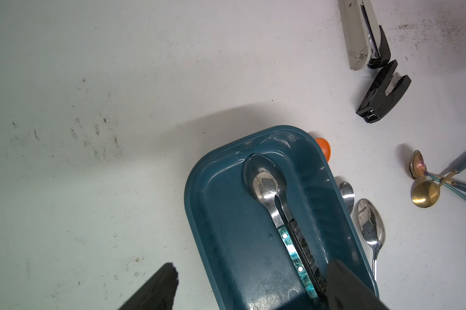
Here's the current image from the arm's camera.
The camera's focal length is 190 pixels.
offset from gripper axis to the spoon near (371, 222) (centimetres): 18.0 right / 12.0 down
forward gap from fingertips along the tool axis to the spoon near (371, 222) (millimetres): 160
